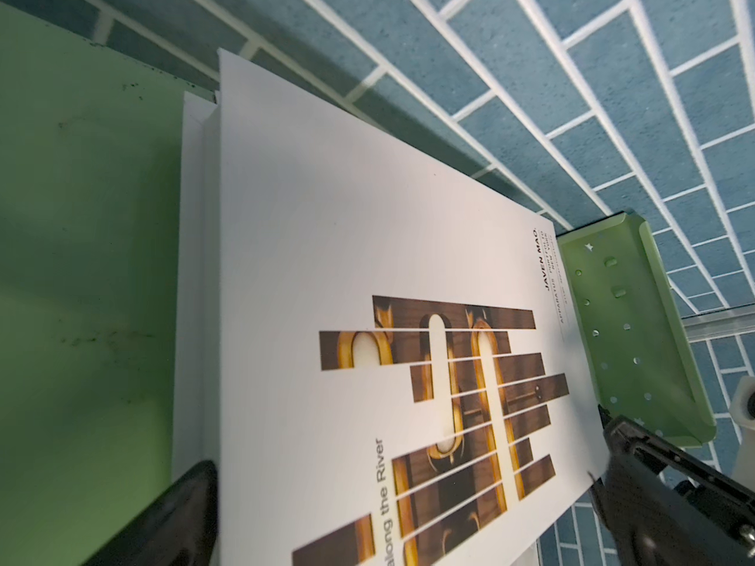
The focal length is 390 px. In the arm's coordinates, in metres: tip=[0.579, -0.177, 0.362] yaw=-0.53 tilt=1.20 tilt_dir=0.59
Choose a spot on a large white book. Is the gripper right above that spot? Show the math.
Large white book: at (386, 392)
Where the gripper would land: (324, 468)
Error right in the image: about 0.027 m
Error up in the image: about 0.024 m
Image right, in the arm's axes = (cos(yaw), sin(yaw)) = (cos(-0.53), sin(-0.53)) = (0.863, -0.506)
Image up, in the arm's axes = (-sin(yaw), cos(yaw)) = (0.506, 0.863)
Move = error right * image right + error up * image up = 0.027 * (0.863, -0.506) + 0.024 * (0.506, 0.863) = (0.035, 0.007) m
Goal = tip + move = (0.579, -0.177) + (0.035, 0.007) = (0.614, -0.170) m
Distance to move = sqrt(0.035^2 + 0.007^2) = 0.036 m
Lined up (within 0.02 m)? 0.036 >= 0.02, so no
